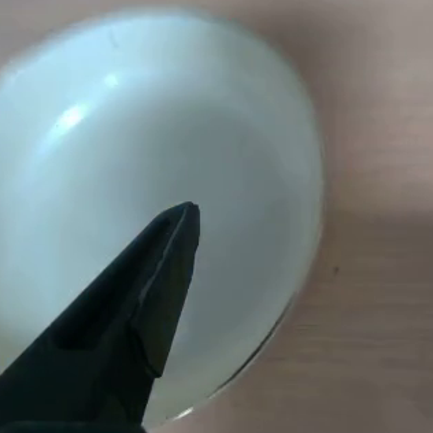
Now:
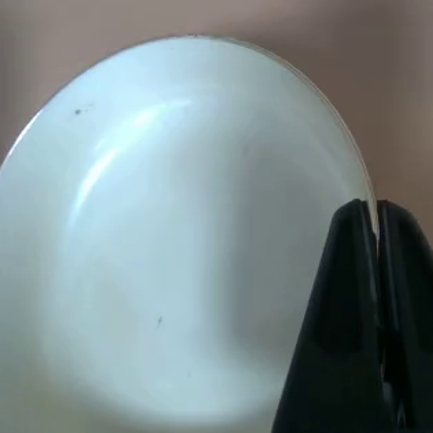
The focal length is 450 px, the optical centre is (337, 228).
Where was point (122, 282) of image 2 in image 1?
out of view
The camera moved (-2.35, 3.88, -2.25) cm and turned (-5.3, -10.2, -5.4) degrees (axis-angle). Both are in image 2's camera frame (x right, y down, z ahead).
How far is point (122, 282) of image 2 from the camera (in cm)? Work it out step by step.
Same point in image 1: out of view, so can't triangulate
Depth ≈ 16.7 cm
